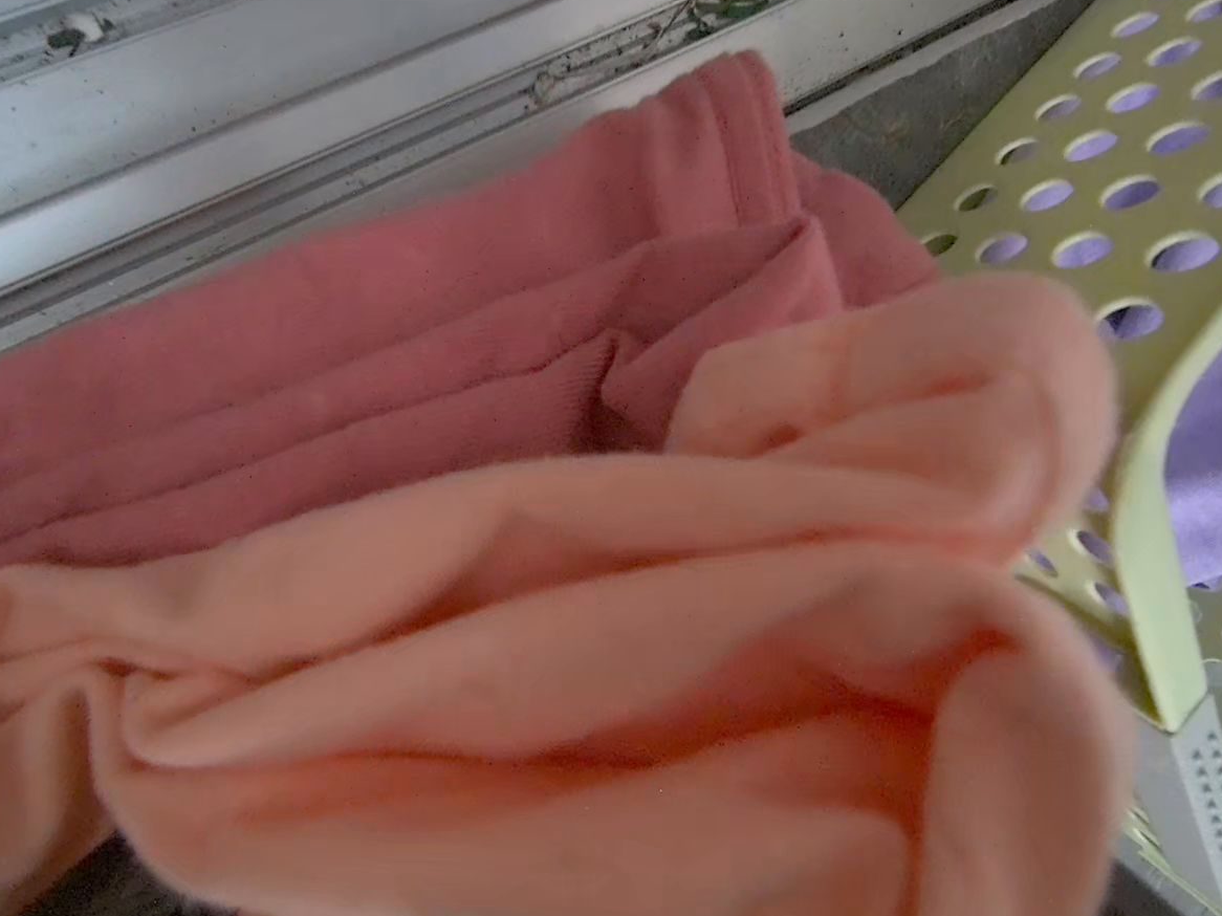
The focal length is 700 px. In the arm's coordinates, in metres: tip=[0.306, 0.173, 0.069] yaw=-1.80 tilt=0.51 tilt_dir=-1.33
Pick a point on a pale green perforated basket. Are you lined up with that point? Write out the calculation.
Pale green perforated basket: at (1157, 164)
Where the gripper would land: (441, 578)
Gap right in the image ≈ 0.126 m
Gap up in the image ≈ 0.081 m
Image right, in the arm's axes = (cos(yaw), sin(yaw)) = (cos(-1.80), sin(-1.80)) = (-0.227, -0.974)
Image up, in the arm's axes = (-sin(yaw), cos(yaw)) = (0.974, -0.227)
Move = gap right × image right + gap up × image up = 0.126 × (-0.227, -0.974) + 0.081 × (0.974, -0.227) = (0.050, -0.141) m
New position = tip + move = (0.306, 0.173) + (0.050, -0.141) = (0.356, 0.032) m
Length of the move = √(0.050² + (-0.141)²) = 0.150 m
Lined up (within 0.02 m)? 0.150 ≥ 0.02, so no
